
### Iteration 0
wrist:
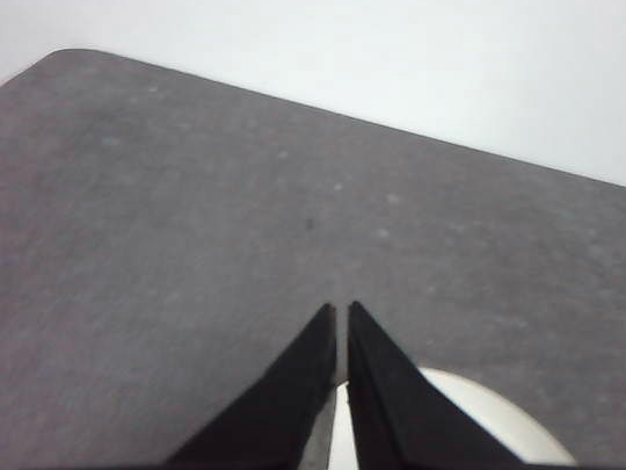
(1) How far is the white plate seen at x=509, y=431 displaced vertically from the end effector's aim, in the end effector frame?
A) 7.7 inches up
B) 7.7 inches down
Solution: B
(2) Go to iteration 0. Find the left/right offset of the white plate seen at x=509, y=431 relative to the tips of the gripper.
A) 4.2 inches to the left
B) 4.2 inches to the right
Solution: B
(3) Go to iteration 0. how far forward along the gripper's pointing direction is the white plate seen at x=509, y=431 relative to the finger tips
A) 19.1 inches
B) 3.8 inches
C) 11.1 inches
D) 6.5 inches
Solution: D

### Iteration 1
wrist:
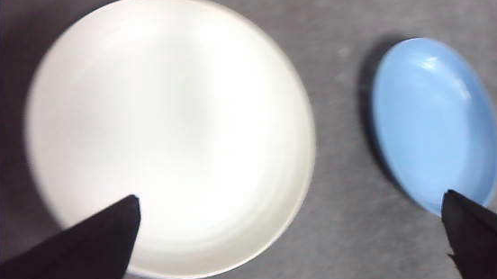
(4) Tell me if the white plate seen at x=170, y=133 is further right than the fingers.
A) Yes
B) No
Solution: B
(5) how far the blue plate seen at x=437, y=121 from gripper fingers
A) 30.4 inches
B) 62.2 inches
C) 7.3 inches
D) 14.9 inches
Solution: D
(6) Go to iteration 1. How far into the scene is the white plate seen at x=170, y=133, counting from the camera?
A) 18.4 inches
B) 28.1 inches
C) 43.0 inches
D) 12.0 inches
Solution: D
